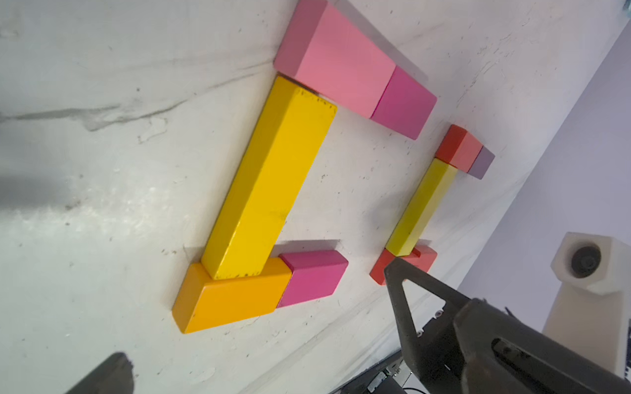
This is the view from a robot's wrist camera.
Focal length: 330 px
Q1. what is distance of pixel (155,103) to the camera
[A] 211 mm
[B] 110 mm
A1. [B]

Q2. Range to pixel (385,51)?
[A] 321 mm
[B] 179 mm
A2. [B]

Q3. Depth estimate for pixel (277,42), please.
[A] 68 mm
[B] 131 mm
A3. [B]

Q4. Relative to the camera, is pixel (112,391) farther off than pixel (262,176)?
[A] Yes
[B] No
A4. [B]

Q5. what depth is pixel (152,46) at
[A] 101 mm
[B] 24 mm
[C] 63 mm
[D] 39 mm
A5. [A]

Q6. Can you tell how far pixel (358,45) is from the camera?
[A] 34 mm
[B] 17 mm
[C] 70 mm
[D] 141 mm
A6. [D]

